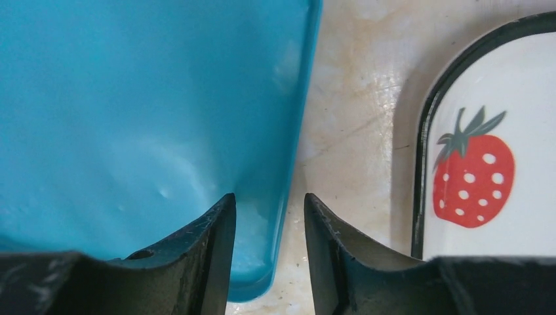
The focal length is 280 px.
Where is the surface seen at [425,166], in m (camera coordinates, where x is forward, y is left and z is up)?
(0.127, -0.067, -0.003)

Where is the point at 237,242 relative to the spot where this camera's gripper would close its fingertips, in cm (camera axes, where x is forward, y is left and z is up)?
(2.0, 2.0, -2.9)

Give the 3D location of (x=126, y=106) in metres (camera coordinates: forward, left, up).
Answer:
(0.145, 0.079, 0.027)

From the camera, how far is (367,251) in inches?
3.01

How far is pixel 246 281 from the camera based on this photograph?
0.176 meters

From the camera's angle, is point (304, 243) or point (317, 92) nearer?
point (317, 92)

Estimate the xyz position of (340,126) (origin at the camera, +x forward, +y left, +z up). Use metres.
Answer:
(0.142, -0.031, 0.017)

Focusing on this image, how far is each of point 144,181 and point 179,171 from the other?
0.022 m

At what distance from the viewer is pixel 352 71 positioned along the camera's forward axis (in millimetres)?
133

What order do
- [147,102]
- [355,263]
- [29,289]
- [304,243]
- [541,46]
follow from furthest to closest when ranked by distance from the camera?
1. [304,243]
2. [147,102]
3. [541,46]
4. [355,263]
5. [29,289]

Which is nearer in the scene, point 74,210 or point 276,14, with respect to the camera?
point 276,14

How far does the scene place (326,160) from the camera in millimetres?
149

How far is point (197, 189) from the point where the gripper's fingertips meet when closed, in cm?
4.3

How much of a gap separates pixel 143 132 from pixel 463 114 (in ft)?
0.521

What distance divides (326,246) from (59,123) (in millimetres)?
155

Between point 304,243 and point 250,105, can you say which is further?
point 304,243

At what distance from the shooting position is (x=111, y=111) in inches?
5.78

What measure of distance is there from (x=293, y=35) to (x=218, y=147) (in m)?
0.066

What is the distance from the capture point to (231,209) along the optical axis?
12.5 cm

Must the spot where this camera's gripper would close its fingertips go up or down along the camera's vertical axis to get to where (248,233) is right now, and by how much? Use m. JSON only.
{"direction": "down", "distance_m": 0.023}

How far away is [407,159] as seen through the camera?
0.145 metres

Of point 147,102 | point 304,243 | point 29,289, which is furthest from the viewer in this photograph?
point 304,243

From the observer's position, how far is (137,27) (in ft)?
0.433

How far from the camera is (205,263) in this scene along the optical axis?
0.254ft

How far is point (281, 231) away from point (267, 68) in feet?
0.296

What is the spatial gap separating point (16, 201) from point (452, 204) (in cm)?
25.0

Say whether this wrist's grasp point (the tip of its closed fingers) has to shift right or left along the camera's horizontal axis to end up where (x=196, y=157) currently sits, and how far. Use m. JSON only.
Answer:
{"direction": "left", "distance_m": 0.040}
